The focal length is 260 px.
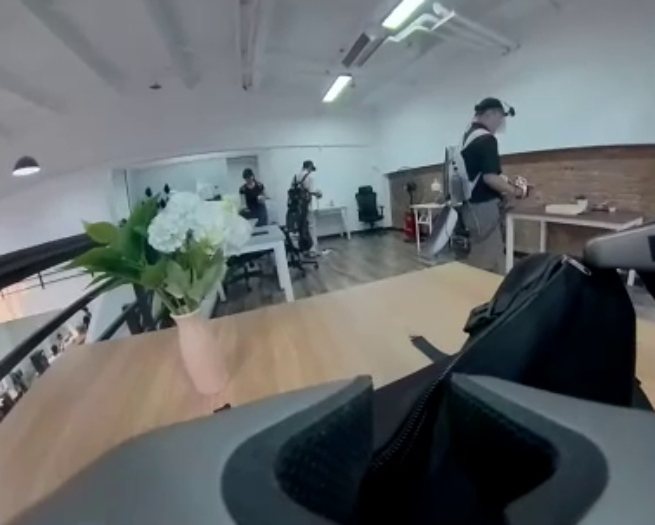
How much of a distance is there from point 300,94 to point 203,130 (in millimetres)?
2097

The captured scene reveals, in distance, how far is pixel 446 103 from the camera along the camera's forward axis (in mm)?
3269

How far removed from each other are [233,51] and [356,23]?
2059 millimetres

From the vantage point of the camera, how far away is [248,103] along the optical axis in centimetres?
501.2

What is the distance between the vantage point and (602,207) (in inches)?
62.89

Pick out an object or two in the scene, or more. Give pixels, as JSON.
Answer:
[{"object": "bag", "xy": [557, 324]}]

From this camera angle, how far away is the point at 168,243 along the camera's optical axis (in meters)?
0.289

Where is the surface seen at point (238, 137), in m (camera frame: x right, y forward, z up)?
(-1.917, 5.182, 2.482)

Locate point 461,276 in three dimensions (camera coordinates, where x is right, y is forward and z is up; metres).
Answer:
(0.366, 0.655, -0.042)

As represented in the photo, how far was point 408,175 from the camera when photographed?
4.662 metres

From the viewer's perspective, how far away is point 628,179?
1288mm

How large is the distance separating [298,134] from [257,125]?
87.3 cm

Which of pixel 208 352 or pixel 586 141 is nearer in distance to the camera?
pixel 208 352

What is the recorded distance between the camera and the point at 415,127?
4107 millimetres

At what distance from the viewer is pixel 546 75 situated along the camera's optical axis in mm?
1738

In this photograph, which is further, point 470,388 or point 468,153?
point 468,153

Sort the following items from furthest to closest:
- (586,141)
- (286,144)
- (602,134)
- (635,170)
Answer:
(286,144) → (586,141) → (602,134) → (635,170)

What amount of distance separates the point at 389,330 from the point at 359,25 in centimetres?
411.3
